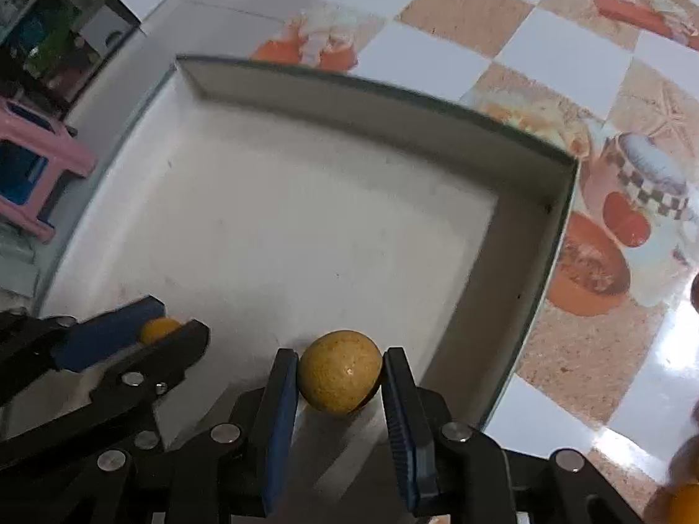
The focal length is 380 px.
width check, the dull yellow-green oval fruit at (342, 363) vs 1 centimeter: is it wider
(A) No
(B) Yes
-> (B)
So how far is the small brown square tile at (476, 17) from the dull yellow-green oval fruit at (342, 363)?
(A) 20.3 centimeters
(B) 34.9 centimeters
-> (A)
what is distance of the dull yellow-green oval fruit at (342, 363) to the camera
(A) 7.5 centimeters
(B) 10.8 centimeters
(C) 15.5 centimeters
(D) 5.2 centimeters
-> (B)
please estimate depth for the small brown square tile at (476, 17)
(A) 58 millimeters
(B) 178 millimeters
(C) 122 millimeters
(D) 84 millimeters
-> (B)
